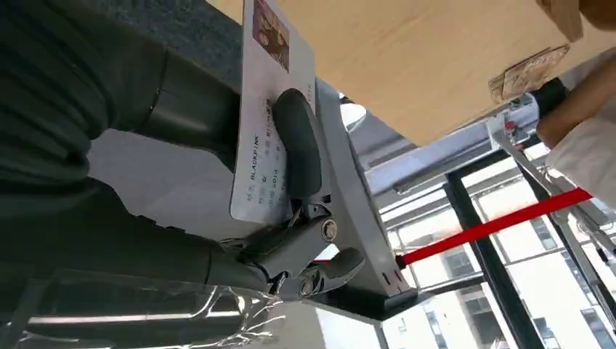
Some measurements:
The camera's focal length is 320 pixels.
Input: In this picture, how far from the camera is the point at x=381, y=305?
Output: Around 0.961 m
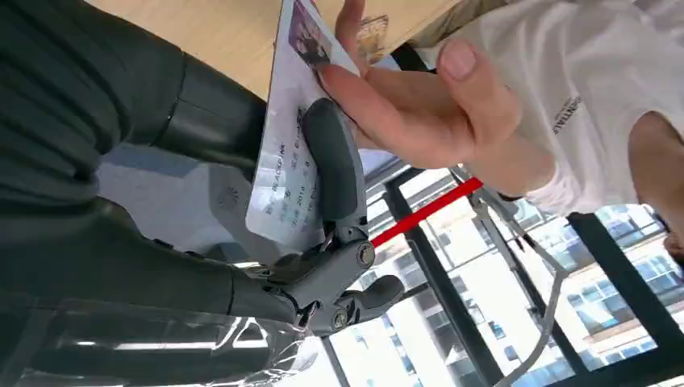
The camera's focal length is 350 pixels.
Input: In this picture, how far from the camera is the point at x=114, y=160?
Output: Around 1.451 m
